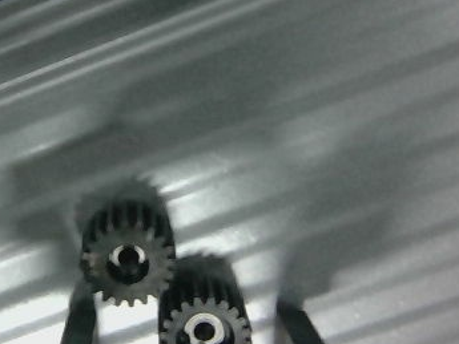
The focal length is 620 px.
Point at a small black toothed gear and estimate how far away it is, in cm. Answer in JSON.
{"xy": [204, 323], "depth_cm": 14.3}
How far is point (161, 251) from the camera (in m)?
0.135
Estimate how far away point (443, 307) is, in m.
0.152
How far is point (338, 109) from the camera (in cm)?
14.1
